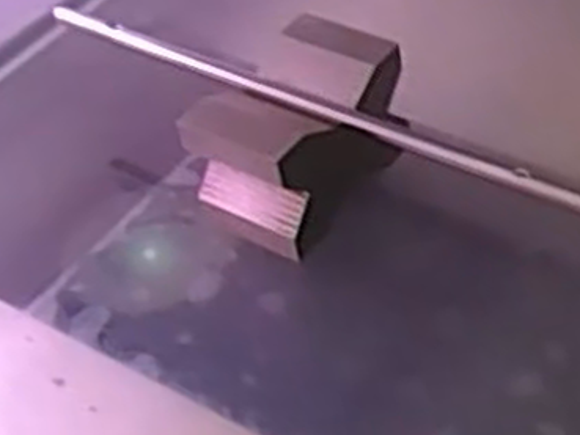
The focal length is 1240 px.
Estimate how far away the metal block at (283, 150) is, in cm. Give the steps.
Endpoints: (392, 40), (215, 223)
Actual size ≈ 7.6 cm
Size in pixels = √((392 - 215)² + (223 - 40)²) = 255 px
Distance = focal length × actual size / size in pixels = 1240 × 7.6 / 255 = 37.0 cm
